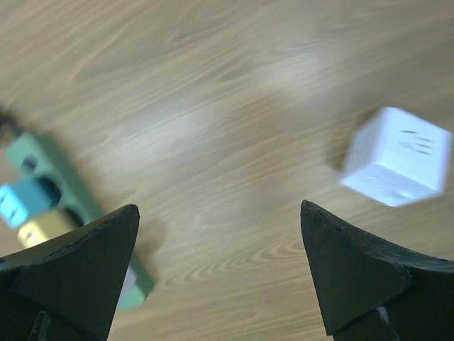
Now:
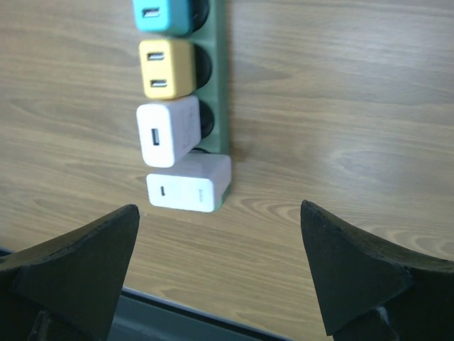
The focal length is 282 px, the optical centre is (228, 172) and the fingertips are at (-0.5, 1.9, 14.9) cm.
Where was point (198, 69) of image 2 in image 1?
[74, 221]
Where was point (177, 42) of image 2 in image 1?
[42, 218]
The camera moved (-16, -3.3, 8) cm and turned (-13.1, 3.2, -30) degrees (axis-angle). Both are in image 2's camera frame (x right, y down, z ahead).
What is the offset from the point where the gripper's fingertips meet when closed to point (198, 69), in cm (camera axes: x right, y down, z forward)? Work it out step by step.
Match in image 1: (74, 221)
Lens distortion: small
Without the rotation = (74, 221) rotated by (13.1, -3.2, 30) degrees = (63, 67)
Shift in x = 63 - 198 = -135 px
Pixels from centre = 63 - 228 = -165 px
Depth = (focal length * move right - pixels from centre * move ahead) / shift = (282 * (-16) - (-165) * 8) / (-135) = (-4512 - (-1320)) / (-135) = -3192 / (-135) = 23.6 cm
Right of the camera = (x - centre x) * depth / focal length = (198 - 228) * 23.6 / 282 = -2.5 cm
Down from the camera = (y - centre y) * depth / focal length = (69 - 172) * 23.6 / 282 = -8.6 cm
Offset = (right, down, depth) - fingertips = (-2.5, -8.6, 23.6) - (-0.5, 1.9, 14.9) = (-2.0, -10.5, 8.7) cm
Would the fingertips close on that exact spot? no
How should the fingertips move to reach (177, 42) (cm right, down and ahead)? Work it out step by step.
Match in image 1: (42, 218)
Lens distortion: small
Without the rotation = (42, 218) rotated by (13.1, -3.2, 30) degrees = (32, 46)
Shift in x = 32 - 177 = -145 px
Pixels from centre = 32 - 228 = -196 px
Depth = (focal length * move right - pixels from centre * move ahead) / shift = (282 * (-16) - (-196) * 8) / (-145) = (-4512 - (-1568)) / (-145) = -2944 / (-145) = 20.3 cm
Right of the camera = (x - centre x) * depth / focal length = (177 - 228) * 20.3 / 282 = -3.7 cm
Down from the camera = (y - centre y) * depth / focal length = (42 - 172) * 20.3 / 282 = -9.4 cm
Offset = (right, down, depth) - fingertips = (-3.7, -9.4, 20.3) - (-0.5, 1.9, 14.9) = (-3.2, -11.3, 5.4) cm
Would the fingertips close on that exact spot? no
